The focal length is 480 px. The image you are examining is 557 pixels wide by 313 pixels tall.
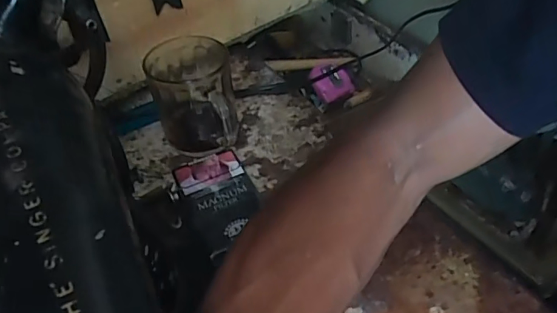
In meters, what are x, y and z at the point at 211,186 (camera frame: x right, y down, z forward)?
(-0.054, 0.024, 0.386)

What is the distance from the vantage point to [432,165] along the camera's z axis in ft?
0.92

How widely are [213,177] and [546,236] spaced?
58.2 cm

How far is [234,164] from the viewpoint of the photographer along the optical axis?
0.40m

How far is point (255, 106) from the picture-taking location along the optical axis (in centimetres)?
48.3

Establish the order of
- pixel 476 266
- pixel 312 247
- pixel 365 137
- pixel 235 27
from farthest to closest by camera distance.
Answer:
1. pixel 235 27
2. pixel 476 266
3. pixel 365 137
4. pixel 312 247

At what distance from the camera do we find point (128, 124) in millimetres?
461

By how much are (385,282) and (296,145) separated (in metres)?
0.15

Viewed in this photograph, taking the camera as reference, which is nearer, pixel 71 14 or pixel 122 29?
pixel 71 14

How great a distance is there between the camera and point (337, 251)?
0.855 feet

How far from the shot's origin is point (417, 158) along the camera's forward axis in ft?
0.92

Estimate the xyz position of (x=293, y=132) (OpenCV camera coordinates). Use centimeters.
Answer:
(1.4, -2.3, 45.2)

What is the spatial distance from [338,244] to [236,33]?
1.113 feet

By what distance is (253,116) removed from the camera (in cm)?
47.2

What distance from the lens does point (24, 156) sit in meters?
0.18

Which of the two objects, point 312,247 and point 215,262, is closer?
point 312,247

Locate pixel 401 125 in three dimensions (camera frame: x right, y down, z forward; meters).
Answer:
(0.072, -0.018, 0.281)

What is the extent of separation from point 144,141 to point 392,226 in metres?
0.26

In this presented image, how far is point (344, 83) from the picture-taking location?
62.9cm

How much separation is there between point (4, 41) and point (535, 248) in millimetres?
759

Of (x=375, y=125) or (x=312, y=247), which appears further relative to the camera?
(x=375, y=125)

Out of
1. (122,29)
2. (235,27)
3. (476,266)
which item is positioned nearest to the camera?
(476,266)

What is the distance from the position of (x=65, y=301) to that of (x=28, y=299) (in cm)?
1.2
